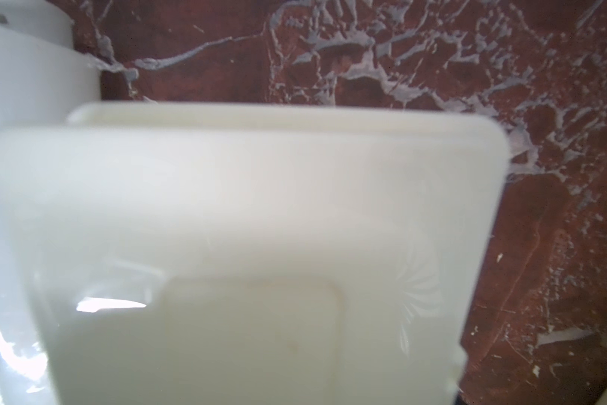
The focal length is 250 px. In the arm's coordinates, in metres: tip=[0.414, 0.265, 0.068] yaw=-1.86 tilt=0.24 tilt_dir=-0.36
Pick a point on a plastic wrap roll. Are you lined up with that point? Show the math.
Plastic wrap roll: at (3, 77)
Going straight down, the gripper lands at: (280, 294)
Error right in the picture ~ -0.088 m
Error up in the picture ~ 0.094 m
Picture right, in the arm's axes = (cos(yaw), sin(yaw)) = (cos(-1.86), sin(-1.86)) = (-0.285, -0.958)
Picture up, in the arm's axes = (-sin(yaw), cos(yaw)) = (0.958, -0.285)
Move = error right * picture right + error up * picture up = -0.088 * (-0.285, -0.958) + 0.094 * (0.958, -0.285) = (0.115, 0.058) m
Target = tip + move = (0.414, 0.265) + (0.115, 0.058) = (0.529, 0.323) m
Length of the move = sqrt(0.115**2 + 0.058**2) = 0.129 m
Lined up (within 0.02 m)? 0.129 >= 0.02, so no
